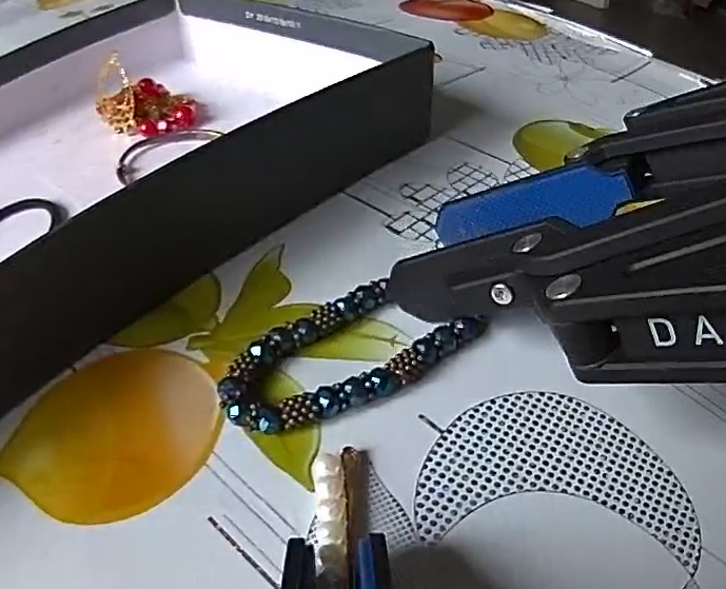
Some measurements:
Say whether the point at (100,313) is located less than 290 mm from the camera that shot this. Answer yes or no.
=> yes
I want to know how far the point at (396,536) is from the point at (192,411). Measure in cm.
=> around 6.0 cm
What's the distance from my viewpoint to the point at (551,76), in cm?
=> around 31.3 cm
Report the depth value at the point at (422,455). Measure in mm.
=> around 145 mm
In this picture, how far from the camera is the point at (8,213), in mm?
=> around 219 mm
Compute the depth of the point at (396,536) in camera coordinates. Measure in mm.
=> around 129 mm
